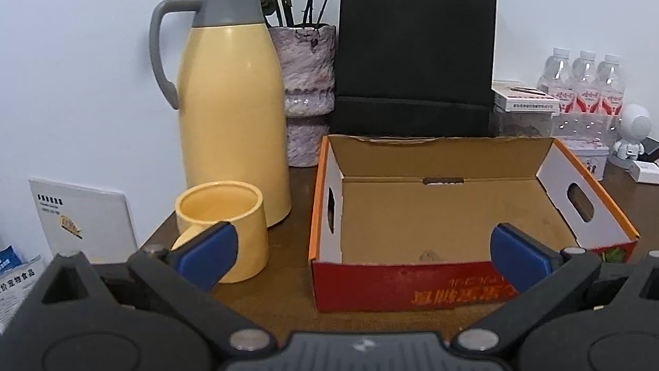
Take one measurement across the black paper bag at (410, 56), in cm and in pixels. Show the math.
Real span ≈ 25.0 cm
Opposite edges: (337, 52), (492, 61)
Apparent span = sqrt((492 - 337)^2 + (61 - 52)^2) = 155 px
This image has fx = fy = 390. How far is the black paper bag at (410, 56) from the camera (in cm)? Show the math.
Depth = focal length * real span / apparent span = 390 * 25.0 / 155 = 62.9 cm
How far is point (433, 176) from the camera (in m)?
0.53
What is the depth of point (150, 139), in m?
0.79
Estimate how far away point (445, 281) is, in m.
0.31
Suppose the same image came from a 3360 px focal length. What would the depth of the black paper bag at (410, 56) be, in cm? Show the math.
Depth = focal length * real span / apparent span = 3360 * 25.0 / 155 = 541.9 cm
